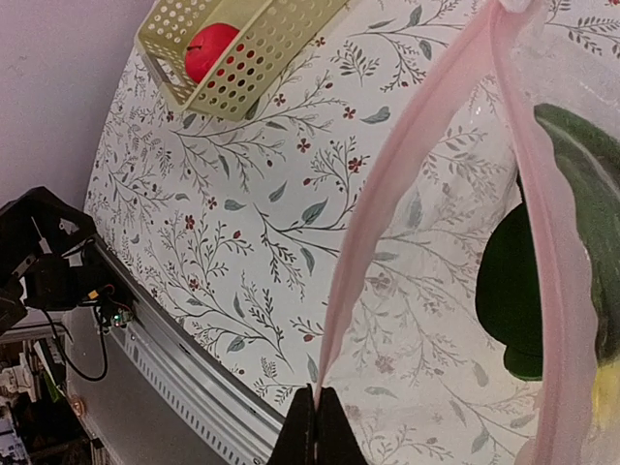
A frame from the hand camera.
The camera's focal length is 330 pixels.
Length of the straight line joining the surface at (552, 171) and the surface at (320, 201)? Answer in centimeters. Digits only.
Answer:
19.7
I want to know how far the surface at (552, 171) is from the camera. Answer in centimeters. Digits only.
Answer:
17.6
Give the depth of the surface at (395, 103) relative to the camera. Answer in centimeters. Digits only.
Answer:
26.7
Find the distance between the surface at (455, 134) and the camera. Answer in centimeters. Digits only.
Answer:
24.2
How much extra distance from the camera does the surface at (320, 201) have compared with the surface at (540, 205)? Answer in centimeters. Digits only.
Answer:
12.0
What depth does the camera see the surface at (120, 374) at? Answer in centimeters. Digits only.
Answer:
49.3
